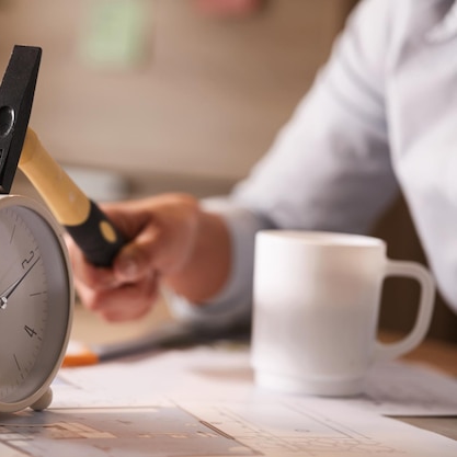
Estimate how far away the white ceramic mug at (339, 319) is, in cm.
97.9
